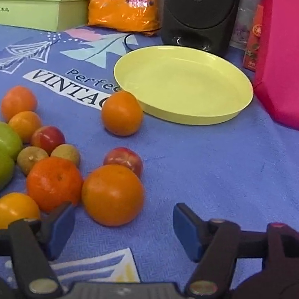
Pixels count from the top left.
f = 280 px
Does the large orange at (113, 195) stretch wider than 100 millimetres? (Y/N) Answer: N.
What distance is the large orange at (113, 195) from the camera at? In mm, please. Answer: 177
